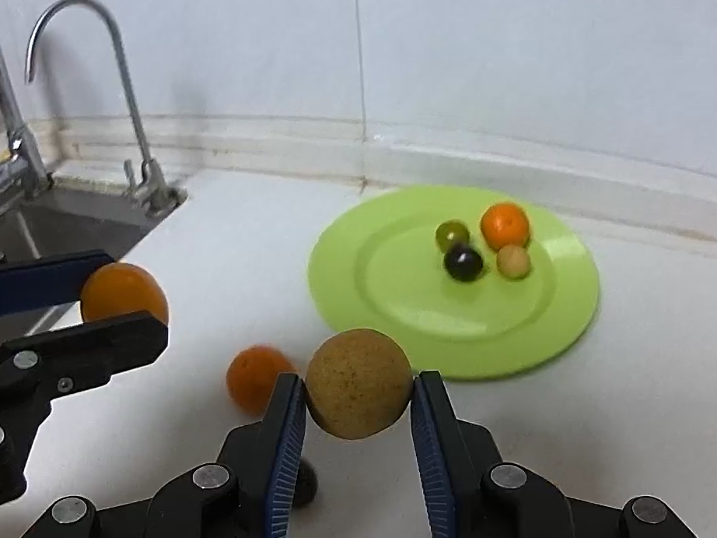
For the tan round fruit at (x=357, y=380), the width is 2.5 centimetres.
Between the tan round fruit at (x=357, y=380) and the lime green plate at (x=374, y=267), the distance is 26.4 centimetres.
In terms of distance to the camera, between the lime green plate at (x=374, y=267) and the tan round fruit at (x=357, y=380) the larger belongs to the lime green plate.
